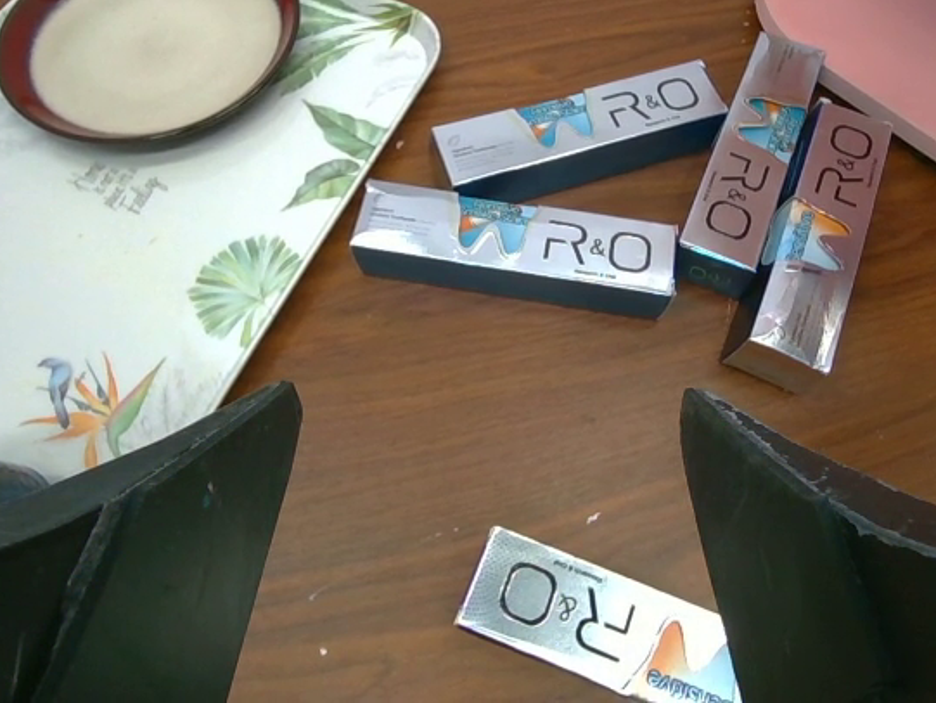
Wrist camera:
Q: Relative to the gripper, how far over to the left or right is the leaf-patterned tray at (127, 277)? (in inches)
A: Left: 9.1 inches
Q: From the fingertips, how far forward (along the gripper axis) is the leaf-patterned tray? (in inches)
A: 7.8 inches
